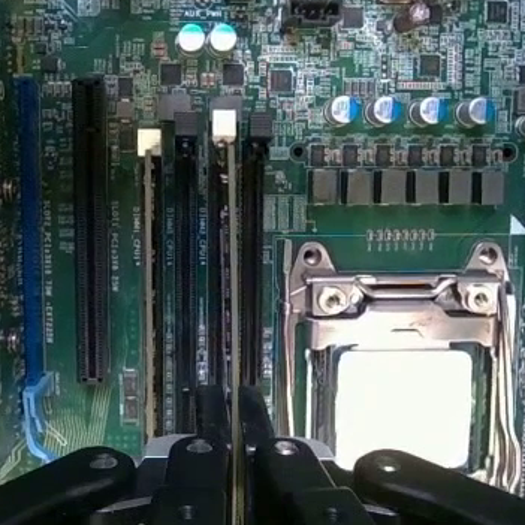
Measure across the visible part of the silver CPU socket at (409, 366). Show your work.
True size: about 7.2 cm
Edge pixels: (284, 368), (513, 366)
Apparent size = sqrt((513 - 284)^2 + (368 - 366)^2) = 229 px
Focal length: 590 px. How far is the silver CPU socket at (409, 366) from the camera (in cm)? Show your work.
Distance = focal length * true size / apparent size = 590 * 7.2 / 229 = 18.6 cm
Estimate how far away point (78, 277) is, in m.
0.18
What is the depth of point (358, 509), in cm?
8.4
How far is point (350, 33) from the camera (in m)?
0.18
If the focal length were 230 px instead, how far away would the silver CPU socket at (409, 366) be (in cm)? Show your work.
Distance = focal length * true size / apparent size = 230 * 7.2 / 229 = 7.2 cm
